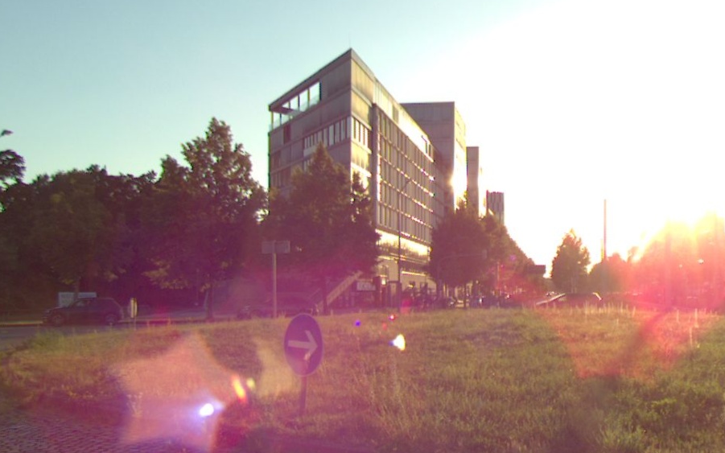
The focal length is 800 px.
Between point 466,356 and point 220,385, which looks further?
point 466,356

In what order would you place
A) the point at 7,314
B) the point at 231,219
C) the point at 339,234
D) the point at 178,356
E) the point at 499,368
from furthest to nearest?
the point at 7,314 → the point at 339,234 → the point at 231,219 → the point at 178,356 → the point at 499,368

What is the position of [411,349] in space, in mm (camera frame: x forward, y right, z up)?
(14754, 932, -2212)

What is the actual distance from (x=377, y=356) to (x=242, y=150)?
47019 mm

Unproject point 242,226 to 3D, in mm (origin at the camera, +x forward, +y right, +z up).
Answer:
(53372, -7590, -63)

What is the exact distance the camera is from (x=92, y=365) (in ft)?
44.7

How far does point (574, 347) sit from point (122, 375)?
24.6ft

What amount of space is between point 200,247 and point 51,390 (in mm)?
43104

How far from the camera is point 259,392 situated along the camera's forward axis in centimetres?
867

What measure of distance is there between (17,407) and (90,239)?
41.3m

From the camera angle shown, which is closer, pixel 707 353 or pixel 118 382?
pixel 118 382

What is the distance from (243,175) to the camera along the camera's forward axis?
56.8m

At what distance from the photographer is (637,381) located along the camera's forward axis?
8293mm

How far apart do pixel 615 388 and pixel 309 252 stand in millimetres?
49883

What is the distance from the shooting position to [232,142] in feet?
191

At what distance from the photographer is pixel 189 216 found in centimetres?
5408

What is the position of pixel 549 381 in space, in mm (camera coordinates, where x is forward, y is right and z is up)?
(8812, 2124, -1700)

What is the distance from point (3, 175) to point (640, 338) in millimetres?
78225

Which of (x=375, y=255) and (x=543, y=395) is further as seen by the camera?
(x=375, y=255)

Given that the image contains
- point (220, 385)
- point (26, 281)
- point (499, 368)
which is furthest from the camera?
point (26, 281)

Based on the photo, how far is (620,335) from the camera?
1533cm

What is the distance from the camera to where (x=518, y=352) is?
13005 millimetres

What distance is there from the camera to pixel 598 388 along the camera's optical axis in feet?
26.6
